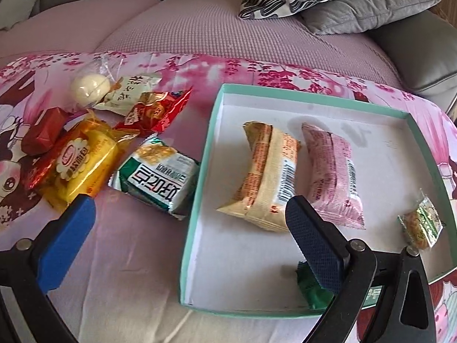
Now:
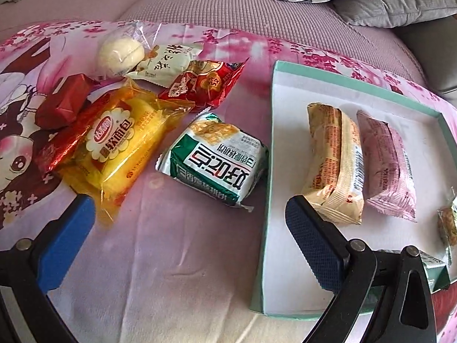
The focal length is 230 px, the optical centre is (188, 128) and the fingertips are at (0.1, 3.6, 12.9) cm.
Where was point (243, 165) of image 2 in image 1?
[176, 181]
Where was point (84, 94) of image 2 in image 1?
[60, 124]
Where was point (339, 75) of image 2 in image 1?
[291, 90]
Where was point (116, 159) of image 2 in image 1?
[77, 178]
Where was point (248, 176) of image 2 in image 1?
[179, 190]
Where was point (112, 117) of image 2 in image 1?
[75, 145]
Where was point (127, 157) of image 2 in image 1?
[85, 176]
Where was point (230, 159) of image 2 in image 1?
[166, 177]
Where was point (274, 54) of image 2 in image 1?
[230, 76]
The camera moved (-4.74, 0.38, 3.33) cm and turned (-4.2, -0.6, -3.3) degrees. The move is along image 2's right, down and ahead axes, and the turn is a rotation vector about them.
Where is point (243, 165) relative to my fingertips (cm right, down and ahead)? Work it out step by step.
Same point in image 1: (176, 181)
Lens distortion: small
Without the rotation = (176, 181) rotated by (4.2, 0.6, 3.3) degrees = (176, 163)
Parallax in x = 176 - 243 = -67 px
Pixels from centre = 176 - 188 = -12 px
Depth = (focal length · move right - pixels from centre · move ahead) / parallax = (230 · (-4.74) - (-12) · 3.33) / (-67) = (-1090.2 - (-39.96)) / (-67) = -1050.24 / (-67) = 15.7 cm
Right of the camera ≈ 3.9 cm
Down from the camera ≈ 2.6 cm
From the fingertips = (right, down, depth) - fingertips = (3.9, 2.6, 15.7) - (0.1, 3.6, 12.9) = (3.8, -1.0, 2.8) cm
Would the fingertips close on that exact spot? no
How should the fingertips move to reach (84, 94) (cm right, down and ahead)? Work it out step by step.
Same point in image 1: (60, 124)
Lens distortion: too large to triangulate
Depth ≈ 22.3 cm
Right of the camera ≈ -11.0 cm
Down from the camera ≈ -3.6 cm
From the fingertips = (right, down, depth) - fingertips = (-11.0, -3.6, 22.3) - (0.1, 3.6, 12.9) = (-11.1, -7.2, 9.4) cm
Would the fingertips close on that exact spot? no
